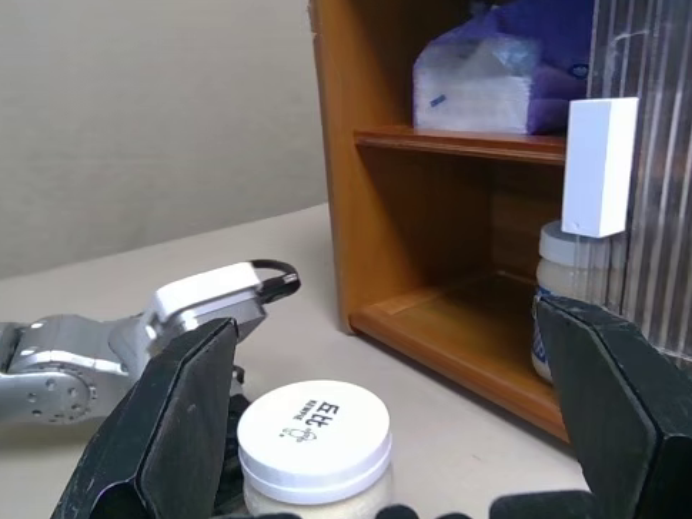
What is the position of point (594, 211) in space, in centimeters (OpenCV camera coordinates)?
(10.0, -1.9, 23.1)

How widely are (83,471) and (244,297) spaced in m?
0.194

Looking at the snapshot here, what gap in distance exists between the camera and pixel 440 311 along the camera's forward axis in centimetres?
44.5

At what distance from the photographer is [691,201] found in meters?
0.218

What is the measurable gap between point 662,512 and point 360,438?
0.116m

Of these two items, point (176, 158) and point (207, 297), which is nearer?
point (207, 297)

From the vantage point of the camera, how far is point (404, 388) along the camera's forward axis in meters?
0.374

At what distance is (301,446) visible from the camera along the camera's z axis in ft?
0.567

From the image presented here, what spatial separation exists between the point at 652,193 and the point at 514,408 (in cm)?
14.3

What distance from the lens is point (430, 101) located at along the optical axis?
353 millimetres

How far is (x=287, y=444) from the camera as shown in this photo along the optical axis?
17.5cm

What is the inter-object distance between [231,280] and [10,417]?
0.471 feet

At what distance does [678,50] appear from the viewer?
0.216 m

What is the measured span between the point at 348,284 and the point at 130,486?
370 mm

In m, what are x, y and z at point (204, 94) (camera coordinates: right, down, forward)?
(-0.225, -0.262, 0.891)

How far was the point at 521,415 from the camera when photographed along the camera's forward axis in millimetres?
312

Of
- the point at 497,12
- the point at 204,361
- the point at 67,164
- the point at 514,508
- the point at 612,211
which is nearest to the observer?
the point at 514,508

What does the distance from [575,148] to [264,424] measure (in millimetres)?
163

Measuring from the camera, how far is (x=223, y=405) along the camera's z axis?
0.319ft

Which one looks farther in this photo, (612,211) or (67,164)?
(67,164)

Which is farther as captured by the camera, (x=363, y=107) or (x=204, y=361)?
(x=363, y=107)

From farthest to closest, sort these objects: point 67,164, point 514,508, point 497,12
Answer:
point 67,164 > point 497,12 > point 514,508

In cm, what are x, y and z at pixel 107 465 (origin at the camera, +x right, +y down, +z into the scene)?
(-2.9, 2.5, 6.6)
